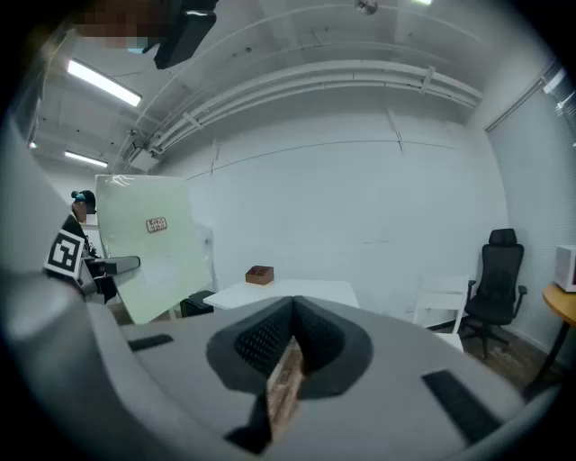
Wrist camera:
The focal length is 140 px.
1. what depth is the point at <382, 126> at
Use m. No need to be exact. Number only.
1.2
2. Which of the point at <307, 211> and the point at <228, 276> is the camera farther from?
point at <228, 276>
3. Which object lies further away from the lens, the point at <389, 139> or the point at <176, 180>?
point at <389, 139>
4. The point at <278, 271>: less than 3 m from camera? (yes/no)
Yes.
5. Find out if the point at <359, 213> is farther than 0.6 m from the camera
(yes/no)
Yes.
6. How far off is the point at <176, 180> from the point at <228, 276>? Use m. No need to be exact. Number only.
1.6
